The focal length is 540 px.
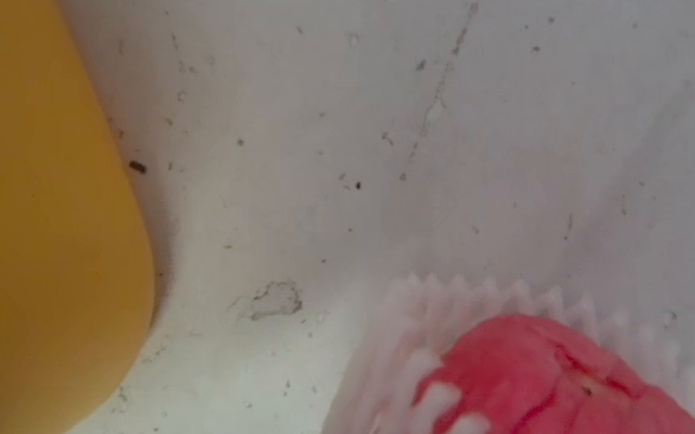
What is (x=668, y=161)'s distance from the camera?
0.12 metres

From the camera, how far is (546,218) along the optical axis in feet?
0.42

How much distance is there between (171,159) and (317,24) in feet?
0.17

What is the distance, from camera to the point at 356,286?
14.8 cm

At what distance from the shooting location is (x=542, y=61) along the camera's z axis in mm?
123

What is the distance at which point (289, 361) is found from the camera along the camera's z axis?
0.16m

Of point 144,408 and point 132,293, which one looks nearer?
point 132,293

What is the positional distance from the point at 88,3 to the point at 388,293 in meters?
0.10

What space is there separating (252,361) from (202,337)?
0.050ft

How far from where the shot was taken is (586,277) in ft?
0.41

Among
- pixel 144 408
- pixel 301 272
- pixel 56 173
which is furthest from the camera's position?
pixel 144 408

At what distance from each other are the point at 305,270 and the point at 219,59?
0.182 ft

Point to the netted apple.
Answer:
(572, 410)

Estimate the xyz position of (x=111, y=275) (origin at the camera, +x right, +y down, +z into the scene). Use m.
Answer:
(-0.050, 0.012, 0.142)

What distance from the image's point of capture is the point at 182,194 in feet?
0.53

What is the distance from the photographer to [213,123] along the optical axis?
155 mm

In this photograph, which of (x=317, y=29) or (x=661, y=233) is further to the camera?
(x=317, y=29)

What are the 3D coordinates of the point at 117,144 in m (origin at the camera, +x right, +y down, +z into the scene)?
(-0.057, -0.018, 0.165)
